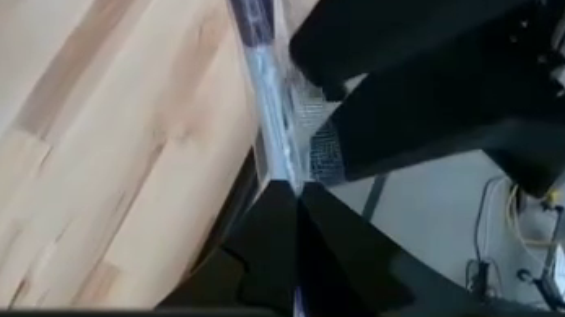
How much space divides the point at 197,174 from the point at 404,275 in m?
0.468

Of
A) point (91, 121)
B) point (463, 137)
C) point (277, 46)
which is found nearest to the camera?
point (277, 46)

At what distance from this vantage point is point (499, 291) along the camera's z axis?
3345 mm

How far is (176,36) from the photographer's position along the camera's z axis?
491 mm

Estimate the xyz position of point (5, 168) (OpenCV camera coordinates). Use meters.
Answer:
(-0.213, 0.008, 0.392)

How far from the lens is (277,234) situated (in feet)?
0.264

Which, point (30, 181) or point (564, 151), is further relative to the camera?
point (30, 181)

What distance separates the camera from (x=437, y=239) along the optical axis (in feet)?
9.072

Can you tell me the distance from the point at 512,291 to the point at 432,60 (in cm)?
372.0

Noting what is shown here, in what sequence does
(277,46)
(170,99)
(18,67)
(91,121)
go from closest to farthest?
(277,46)
(18,67)
(91,121)
(170,99)

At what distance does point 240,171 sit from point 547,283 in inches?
136.16

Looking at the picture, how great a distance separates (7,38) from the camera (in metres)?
0.382

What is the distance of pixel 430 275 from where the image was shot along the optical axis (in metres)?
0.070

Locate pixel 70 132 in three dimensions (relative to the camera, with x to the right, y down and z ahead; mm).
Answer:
(-176, -22, 427)

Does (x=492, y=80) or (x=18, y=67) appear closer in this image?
(x=492, y=80)

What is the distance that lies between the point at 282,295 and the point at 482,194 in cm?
325.3

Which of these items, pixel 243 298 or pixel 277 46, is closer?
pixel 243 298

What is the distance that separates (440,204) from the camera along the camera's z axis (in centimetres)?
276.5

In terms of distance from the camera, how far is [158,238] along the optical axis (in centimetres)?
50.0

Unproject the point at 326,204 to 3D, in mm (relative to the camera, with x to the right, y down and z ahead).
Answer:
(7, 8, 94)

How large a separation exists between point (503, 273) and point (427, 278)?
11.842 feet

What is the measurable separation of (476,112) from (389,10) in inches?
2.30

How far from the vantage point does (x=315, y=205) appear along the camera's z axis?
0.093 m
